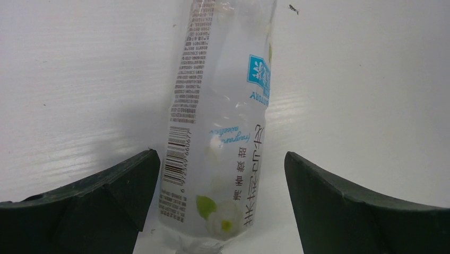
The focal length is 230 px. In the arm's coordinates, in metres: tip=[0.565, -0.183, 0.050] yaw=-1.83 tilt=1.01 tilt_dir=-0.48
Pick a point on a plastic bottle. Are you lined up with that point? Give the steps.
Plastic bottle: pixel (223, 106)
Going straight down, the gripper lands at: (220, 155)
Offset right in the image ≈ -0.007 m
Offset up in the image ≈ 0.027 m
Image right, in the arm's axes = (cos(yaw), sin(yaw)) = (cos(-1.83), sin(-1.83)) = (-0.256, -0.967)
Image up, in the arm's axes = (-sin(yaw), cos(yaw)) = (0.967, -0.256)
Move = offset right × image right + offset up × image up = -0.007 × (-0.256, -0.967) + 0.027 × (0.967, -0.256) = (0.028, 0.000) m
Target = tip + move = (0.565, -0.183) + (0.028, 0.000) = (0.593, -0.183) m
Length of the move = √(0.028² + 0.000²) = 0.028 m
Lined up (within 0.02 m)? 0.028 ≥ 0.02, so no
